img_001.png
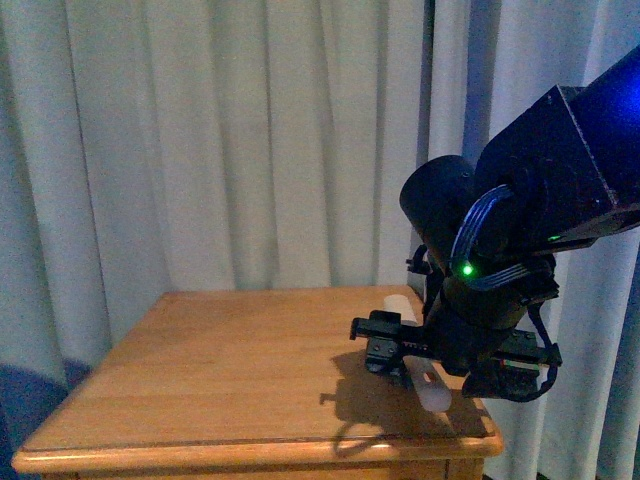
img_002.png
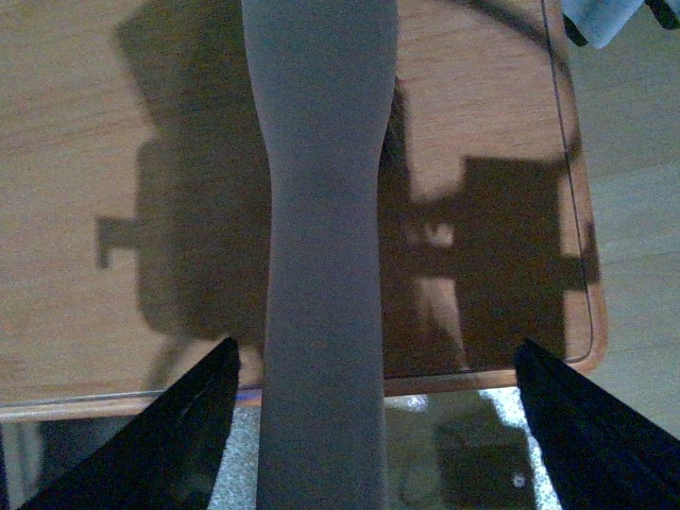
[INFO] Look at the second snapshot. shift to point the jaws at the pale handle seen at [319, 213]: Left: 1 centimetre, up: 3 centimetres.
